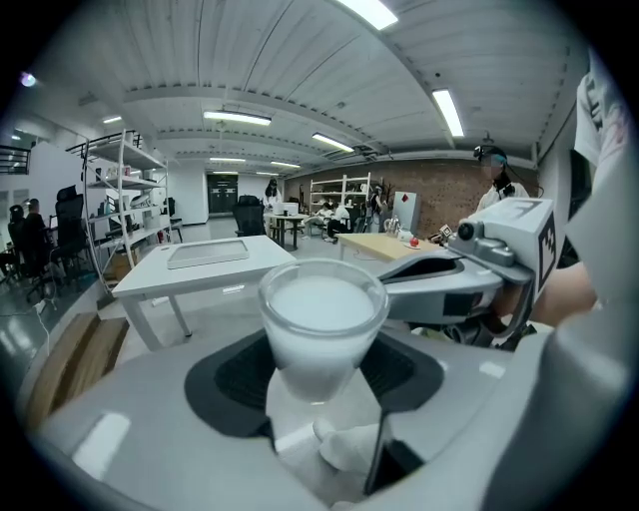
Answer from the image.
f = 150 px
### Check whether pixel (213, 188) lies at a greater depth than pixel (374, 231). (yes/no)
yes

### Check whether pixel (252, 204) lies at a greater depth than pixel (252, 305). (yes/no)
yes

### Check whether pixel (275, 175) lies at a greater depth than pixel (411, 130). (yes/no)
yes

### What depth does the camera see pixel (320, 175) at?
about 5.41 m

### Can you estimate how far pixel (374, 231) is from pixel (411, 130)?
about 2.22 m

